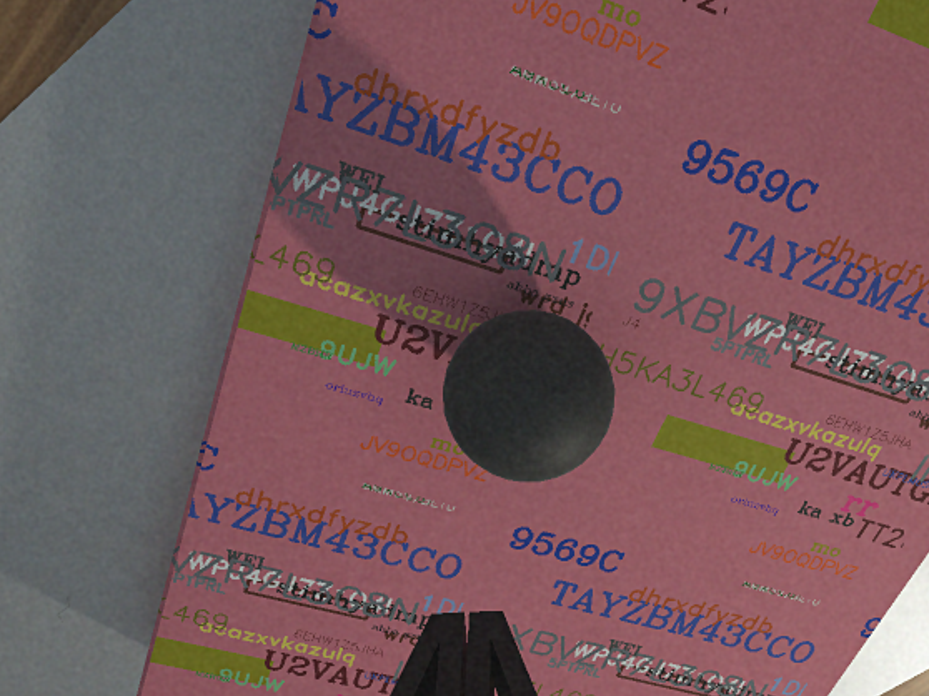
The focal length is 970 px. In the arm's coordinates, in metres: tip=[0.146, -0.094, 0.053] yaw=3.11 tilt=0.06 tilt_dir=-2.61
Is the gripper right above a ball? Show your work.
Ball: at (528, 395)
Where the gripper would land: (464, 409)
Gap right in the picture ≈ 0.011 m
Gap up in the picture ≈ 0.018 m
Picture right, in the arm's axes = (cos(yaw), sin(yaw)) = (cos(3.11), sin(3.11)) = (-1.000, 0.032)
Picture up, in the arm's axes = (-sin(yaw), cos(yaw)) = (-0.032, -1.000)
Move = gap right · picture right + gap up · picture up = 0.011 · (-1.000, 0.032) + 0.018 · (-0.032, -1.000) = (-0.012, -0.018) m
Target = tip + move = (0.146, -0.094) + (-0.012, -0.018) = (0.134, -0.112) m
Distance to move = √((-0.012)² + (-0.018)²) = 0.022 m
Lined up (within 0.02 m)? 0.022 ≥ 0.02, so no
